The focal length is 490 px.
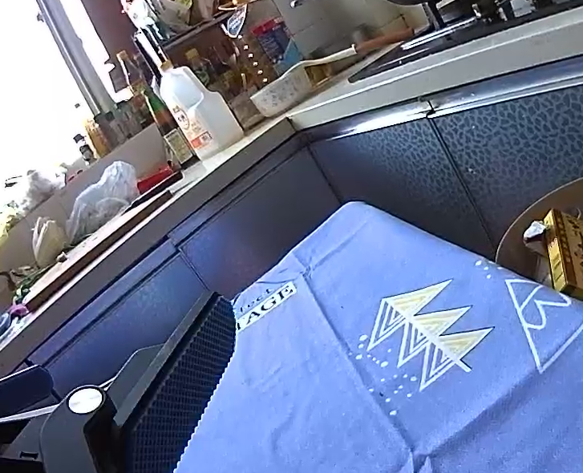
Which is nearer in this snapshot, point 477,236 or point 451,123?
point 451,123

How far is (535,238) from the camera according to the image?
1.466ft

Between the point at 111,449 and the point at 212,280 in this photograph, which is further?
the point at 212,280

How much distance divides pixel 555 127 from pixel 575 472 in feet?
1.636

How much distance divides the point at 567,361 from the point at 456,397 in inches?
3.14

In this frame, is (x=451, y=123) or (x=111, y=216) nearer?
(x=451, y=123)

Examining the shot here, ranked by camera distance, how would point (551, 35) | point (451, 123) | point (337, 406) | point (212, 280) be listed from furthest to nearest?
1. point (212, 280)
2. point (451, 123)
3. point (551, 35)
4. point (337, 406)

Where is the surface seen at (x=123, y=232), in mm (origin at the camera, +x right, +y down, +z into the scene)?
(-337, -1, 949)

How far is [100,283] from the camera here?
86.9cm

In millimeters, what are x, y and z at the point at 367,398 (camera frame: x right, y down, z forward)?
(54, 127, 367)

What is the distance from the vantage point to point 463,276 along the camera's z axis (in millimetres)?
408

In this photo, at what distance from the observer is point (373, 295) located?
48.2 cm

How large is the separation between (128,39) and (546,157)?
1329mm

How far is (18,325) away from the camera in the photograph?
2.714 ft

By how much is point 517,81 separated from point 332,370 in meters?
0.443

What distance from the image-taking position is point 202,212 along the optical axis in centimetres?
96.8

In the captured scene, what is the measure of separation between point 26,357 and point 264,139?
65.2cm

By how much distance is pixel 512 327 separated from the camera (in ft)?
1.071

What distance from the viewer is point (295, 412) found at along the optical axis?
0.408m

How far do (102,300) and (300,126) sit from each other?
536 millimetres

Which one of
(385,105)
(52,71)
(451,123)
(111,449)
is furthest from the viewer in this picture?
(52,71)

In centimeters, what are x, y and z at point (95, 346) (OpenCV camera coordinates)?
(-37.4, 21.1, 86.4)

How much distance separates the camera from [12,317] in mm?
903
